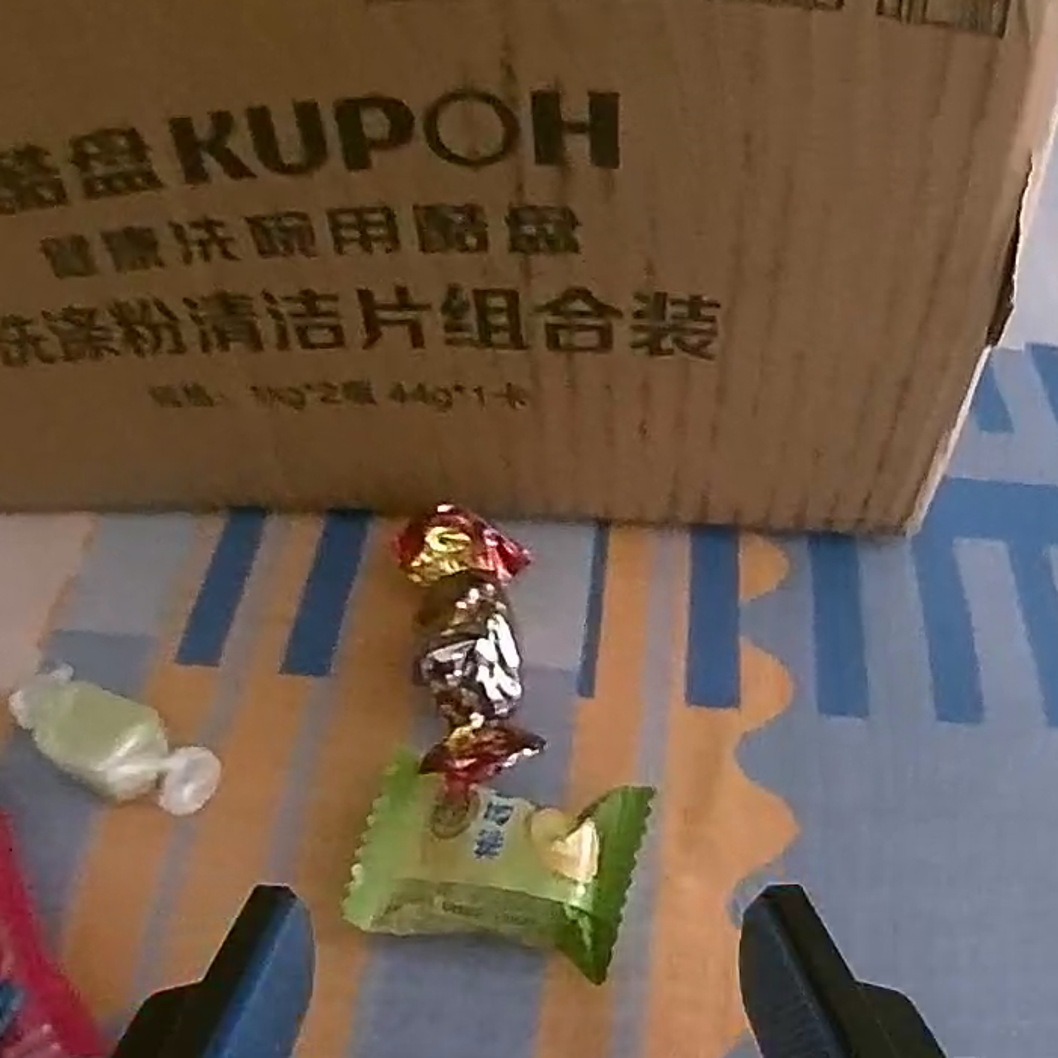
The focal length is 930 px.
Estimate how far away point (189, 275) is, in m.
0.136
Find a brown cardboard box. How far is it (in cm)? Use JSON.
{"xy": [492, 94], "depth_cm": 10.6}
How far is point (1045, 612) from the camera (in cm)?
16.8
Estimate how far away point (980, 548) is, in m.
0.177
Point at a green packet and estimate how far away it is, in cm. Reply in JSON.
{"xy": [450, 864], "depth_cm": 13.3}
